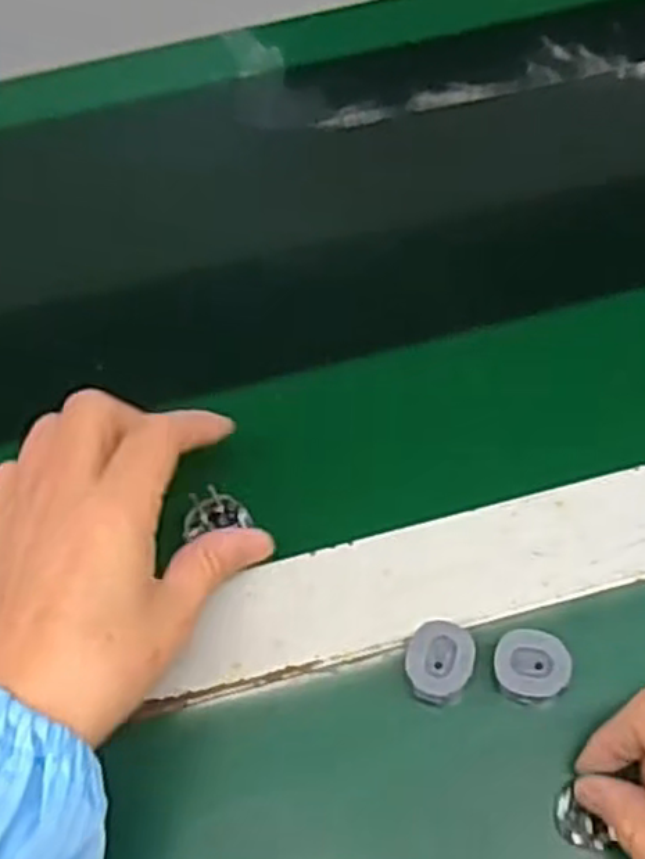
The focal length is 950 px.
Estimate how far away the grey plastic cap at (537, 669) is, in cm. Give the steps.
Opposite edges: (493, 665), (573, 665)
Physical span: about 3.0 cm
Span in the image = 573 - 493 = 80 px
Distance from the camera = focal length * physical span / span in the image = 950 * 3.0 / 80 = 35.6 cm
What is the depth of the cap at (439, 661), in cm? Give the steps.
Opposite edges: (439, 619), (439, 704)
Physical span: about 3.3 cm
Span in the image = 704 - 619 = 85 px
Distance from the camera = focal length * physical span / span in the image = 950 * 3.3 / 85 = 36.9 cm
